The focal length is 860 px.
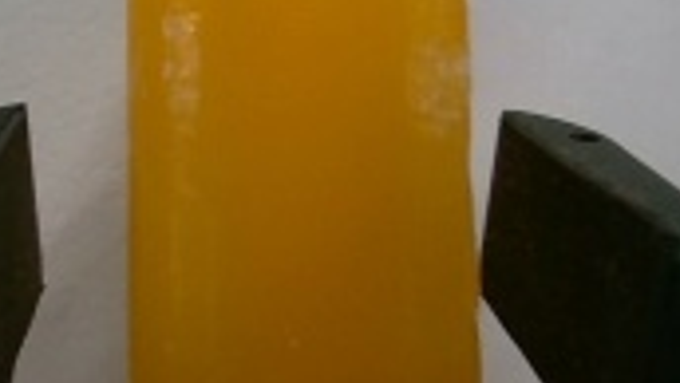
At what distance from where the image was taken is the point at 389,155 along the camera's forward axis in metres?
0.08

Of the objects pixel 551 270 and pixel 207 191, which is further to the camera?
pixel 551 270

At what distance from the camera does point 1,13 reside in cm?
13.2

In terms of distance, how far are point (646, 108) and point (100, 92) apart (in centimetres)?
8.9

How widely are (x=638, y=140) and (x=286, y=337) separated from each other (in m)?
0.09

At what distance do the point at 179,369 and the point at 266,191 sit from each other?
17 mm

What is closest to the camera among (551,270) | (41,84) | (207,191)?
(207,191)

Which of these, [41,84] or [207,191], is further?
[41,84]

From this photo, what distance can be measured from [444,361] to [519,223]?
27 millimetres

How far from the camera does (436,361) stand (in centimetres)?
7.9

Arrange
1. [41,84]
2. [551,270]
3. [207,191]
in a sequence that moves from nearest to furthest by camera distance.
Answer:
[207,191] → [551,270] → [41,84]

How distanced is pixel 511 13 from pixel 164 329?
0.310ft

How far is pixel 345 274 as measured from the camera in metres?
0.08

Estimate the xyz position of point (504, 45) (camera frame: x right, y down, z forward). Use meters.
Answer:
(0.026, -0.024, 0.147)

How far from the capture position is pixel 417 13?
0.258 ft

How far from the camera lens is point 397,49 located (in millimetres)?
78

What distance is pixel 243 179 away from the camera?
0.07 m

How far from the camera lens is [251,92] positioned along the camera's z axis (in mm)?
76

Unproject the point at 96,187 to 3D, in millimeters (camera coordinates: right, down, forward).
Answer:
(-39, -1, 133)

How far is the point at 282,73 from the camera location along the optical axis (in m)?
0.08

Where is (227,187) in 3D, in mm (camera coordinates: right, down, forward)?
(-10, 0, 75)

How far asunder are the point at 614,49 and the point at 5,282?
4.21 inches
